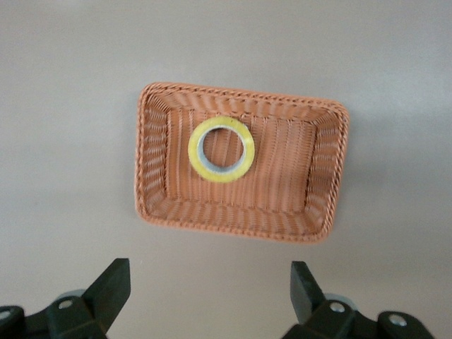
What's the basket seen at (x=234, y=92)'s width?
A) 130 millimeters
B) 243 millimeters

B) 243 millimeters

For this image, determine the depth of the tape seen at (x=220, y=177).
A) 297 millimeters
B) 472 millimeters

B) 472 millimeters

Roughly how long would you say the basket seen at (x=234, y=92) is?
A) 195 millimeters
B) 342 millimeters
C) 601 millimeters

B) 342 millimeters

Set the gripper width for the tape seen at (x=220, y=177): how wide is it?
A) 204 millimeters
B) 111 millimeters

B) 111 millimeters

